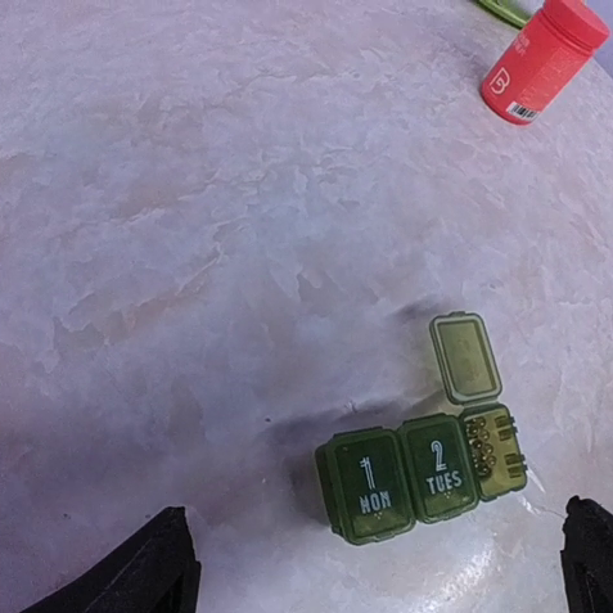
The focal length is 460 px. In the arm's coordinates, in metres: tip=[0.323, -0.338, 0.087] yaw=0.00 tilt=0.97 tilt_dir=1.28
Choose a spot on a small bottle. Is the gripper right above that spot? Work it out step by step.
Small bottle: at (564, 35)
Spot straight below the gripper: (299, 525)
Gap right in the picture ≈ 0.139 m
Gap up in the picture ≈ 0.280 m
Picture right, in the arm's axes = (cos(yaw), sin(yaw)) = (cos(0.00), sin(0.00)) = (1.000, 0.000)
Picture up, in the arm's axes = (-sin(yaw), cos(yaw)) = (0.000, 1.000)
Move = gap right * picture right + gap up * picture up = 0.139 * (1.000, 0.000) + 0.280 * (0.000, 1.000) = (0.139, 0.280) m
Target = tip + move = (0.323, -0.338) + (0.139, 0.280) = (0.462, -0.058) m
Distance to move = sqrt(0.139^2 + 0.280^2) = 0.313 m
Lined up (within 0.02 m)? 0.313 >= 0.02, so no
